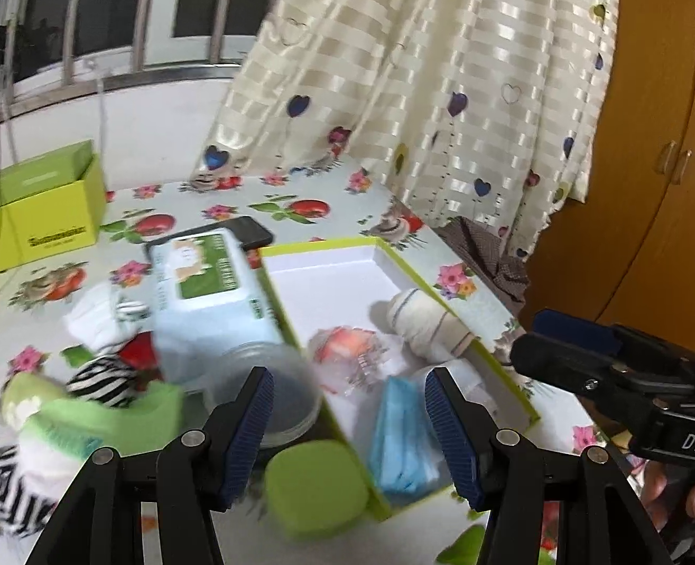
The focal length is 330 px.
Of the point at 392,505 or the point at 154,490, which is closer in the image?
the point at 154,490

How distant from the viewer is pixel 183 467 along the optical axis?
61mm

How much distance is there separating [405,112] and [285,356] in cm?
59.7

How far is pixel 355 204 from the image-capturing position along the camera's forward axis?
523 mm

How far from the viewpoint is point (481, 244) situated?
0.690 metres

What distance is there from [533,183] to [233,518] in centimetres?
95.1

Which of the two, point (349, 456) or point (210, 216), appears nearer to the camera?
point (349, 456)

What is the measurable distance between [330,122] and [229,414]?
0.568 meters

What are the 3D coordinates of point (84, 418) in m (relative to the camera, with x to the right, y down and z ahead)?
(-0.171, 0.086, 0.144)

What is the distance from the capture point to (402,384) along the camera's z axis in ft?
0.738

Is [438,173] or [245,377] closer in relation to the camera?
[245,377]

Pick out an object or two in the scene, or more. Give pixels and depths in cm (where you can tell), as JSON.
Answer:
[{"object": "clear round tub", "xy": [294, 391]}, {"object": "shallow box", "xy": [328, 275], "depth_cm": 37.3}, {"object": "rolled striped white cloth", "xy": [428, 323], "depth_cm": 26.9}, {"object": "green sock", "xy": [101, 413], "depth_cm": 15.7}, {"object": "white sock", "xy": [465, 381]}, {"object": "green case", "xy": [315, 487], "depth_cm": 13.5}]

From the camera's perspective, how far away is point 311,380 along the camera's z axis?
0.624 ft

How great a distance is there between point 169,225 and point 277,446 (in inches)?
14.83

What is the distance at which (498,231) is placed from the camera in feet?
2.786

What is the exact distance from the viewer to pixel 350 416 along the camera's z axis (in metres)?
0.233

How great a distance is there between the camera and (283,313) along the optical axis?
0.874ft

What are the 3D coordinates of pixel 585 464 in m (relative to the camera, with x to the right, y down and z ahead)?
(0.061, 0.046, 0.056)
